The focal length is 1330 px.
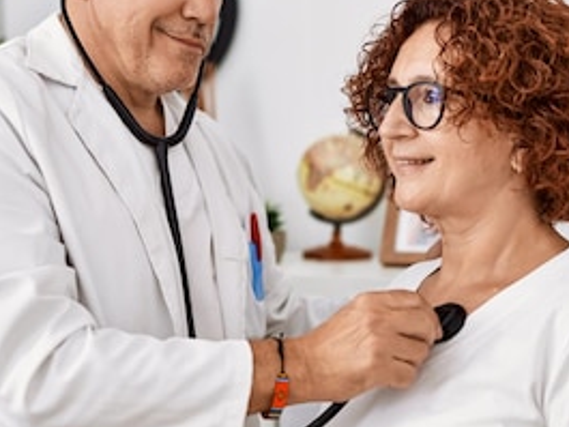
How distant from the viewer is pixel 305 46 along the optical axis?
258 cm

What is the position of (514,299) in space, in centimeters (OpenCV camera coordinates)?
(23, 9, 136)

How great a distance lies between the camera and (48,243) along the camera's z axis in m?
1.39

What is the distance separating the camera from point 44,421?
1.32 m

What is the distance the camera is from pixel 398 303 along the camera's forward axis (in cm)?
136

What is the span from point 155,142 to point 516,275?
1.49 ft

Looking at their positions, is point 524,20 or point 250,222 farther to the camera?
point 250,222

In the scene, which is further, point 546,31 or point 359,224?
point 359,224

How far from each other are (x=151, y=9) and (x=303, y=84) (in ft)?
3.54

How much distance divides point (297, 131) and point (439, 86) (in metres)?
1.21

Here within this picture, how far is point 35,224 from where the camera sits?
1.39 m

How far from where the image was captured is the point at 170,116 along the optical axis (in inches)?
67.4

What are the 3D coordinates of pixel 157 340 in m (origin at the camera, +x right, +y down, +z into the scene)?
(-0.13, 0.13, 1.39)

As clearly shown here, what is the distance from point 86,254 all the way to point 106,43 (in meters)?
0.27

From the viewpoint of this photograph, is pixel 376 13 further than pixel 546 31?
Yes

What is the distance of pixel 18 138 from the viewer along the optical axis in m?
1.45

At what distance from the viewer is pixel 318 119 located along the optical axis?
2576mm

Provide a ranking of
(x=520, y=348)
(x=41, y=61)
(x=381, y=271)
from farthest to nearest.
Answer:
(x=381, y=271) → (x=41, y=61) → (x=520, y=348)

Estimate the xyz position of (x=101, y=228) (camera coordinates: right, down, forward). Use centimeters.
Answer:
(-21, 2, 149)

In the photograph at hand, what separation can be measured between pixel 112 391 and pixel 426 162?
0.41m

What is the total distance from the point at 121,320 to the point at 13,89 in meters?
0.29

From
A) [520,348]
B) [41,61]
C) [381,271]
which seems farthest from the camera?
[381,271]

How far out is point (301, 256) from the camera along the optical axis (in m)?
2.49
